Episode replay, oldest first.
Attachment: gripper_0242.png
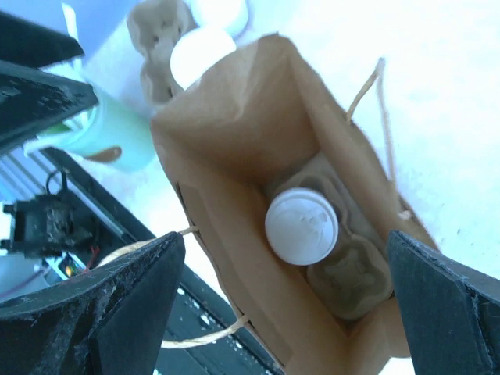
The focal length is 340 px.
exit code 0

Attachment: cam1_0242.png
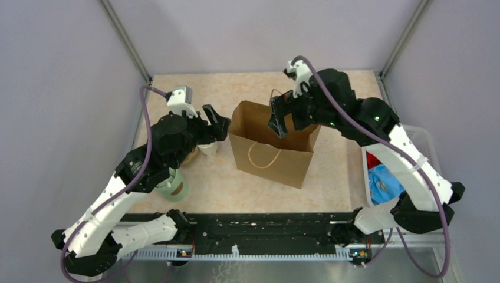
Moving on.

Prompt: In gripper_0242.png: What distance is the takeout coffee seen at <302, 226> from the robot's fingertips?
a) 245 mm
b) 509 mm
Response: a)

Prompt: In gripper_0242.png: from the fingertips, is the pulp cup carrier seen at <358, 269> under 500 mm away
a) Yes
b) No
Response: a)

